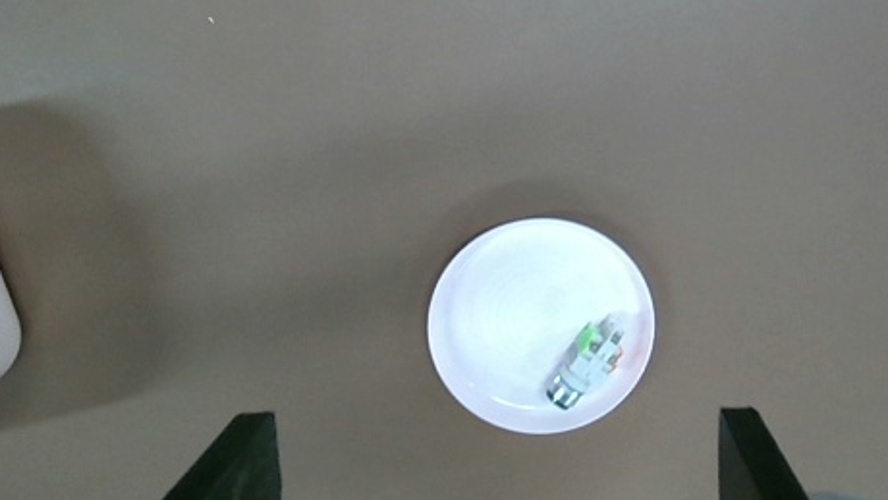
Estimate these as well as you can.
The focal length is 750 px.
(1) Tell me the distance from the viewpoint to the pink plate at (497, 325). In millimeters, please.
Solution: Approx. 619 mm
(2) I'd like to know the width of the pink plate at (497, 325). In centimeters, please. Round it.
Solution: Approx. 19 cm
